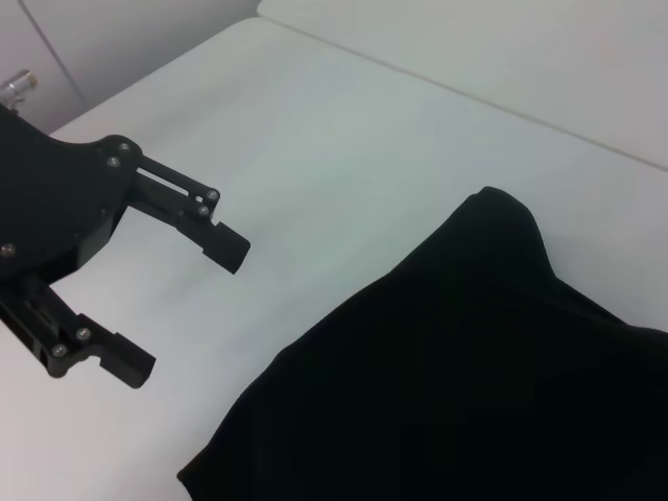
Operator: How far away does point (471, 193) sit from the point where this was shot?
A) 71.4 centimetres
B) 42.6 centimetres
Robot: B
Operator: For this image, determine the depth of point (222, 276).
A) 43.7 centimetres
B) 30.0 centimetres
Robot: A
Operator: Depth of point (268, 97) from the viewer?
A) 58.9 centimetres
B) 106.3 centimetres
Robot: A
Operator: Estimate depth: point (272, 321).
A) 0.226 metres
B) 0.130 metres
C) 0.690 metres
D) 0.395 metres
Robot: D
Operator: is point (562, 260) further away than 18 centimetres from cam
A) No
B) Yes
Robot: B
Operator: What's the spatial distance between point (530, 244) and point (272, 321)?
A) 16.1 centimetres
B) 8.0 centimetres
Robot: A
